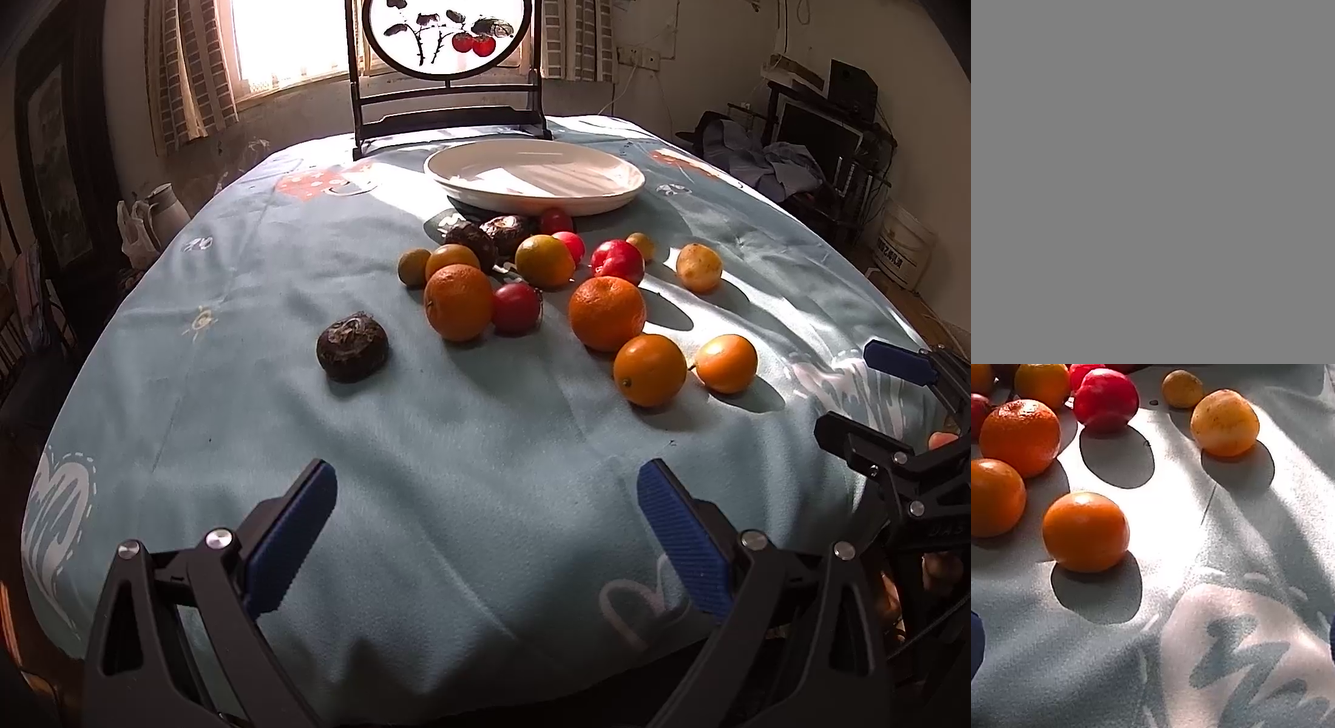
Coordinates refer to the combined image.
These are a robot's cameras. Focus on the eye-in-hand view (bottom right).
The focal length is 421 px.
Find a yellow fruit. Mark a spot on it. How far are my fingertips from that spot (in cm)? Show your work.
Where the fingertips would meet: pixel (1162, 605), depth ≈ 12.9 cm
Yellow fruit: pixel (1225, 422), depth ≈ 22.4 cm
Forward = object depth - fingertip depth = 22.4 - 12.9 = 9.5 cm
Right of the fingertips ≈ 3.5 cm
Down from the fingertips ≈ -7.3 cm
Distance = √(forward² + right² + down²) = √(9.5² + 3.5² + (-7.3)²) = 12.5 cm
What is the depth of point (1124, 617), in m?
0.154
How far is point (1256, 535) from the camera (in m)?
0.187
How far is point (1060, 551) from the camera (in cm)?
16.6
